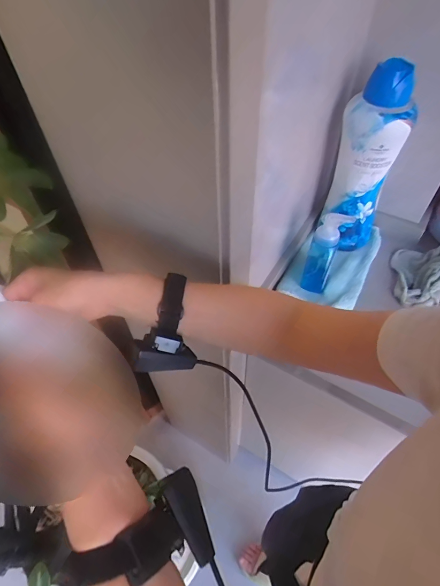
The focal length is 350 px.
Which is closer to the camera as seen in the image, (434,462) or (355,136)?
(434,462)

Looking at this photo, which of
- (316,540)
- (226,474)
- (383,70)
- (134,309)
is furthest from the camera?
(226,474)

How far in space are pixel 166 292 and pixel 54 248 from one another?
153mm

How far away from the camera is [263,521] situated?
120.9cm

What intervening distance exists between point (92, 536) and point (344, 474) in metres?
0.699

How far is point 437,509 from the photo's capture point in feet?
0.761

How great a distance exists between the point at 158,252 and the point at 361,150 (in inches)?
14.63

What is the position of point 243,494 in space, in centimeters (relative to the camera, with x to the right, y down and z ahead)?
(8.4, 71.5, 125.1)

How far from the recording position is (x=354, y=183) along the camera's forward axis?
24.97 inches

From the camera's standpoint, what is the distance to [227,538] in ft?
3.837

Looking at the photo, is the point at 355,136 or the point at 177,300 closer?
the point at 177,300

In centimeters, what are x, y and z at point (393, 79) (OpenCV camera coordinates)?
(25.0, -30.7, 50.7)

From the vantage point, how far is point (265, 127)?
63.4 centimetres

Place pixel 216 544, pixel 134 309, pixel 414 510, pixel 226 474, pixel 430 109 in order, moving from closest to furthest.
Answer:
pixel 414 510, pixel 134 309, pixel 430 109, pixel 216 544, pixel 226 474

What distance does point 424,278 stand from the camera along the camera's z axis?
0.678m

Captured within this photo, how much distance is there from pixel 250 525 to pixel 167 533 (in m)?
1.111

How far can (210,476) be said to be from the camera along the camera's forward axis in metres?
1.272

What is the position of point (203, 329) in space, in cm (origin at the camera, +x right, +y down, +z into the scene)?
(-1.8, 4.1, 39.6)

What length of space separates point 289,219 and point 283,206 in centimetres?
3.7

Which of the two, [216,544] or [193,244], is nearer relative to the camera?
[193,244]

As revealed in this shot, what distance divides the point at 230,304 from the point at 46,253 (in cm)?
22.5

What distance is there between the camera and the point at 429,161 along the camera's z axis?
836 mm

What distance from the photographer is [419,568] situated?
22.3 cm
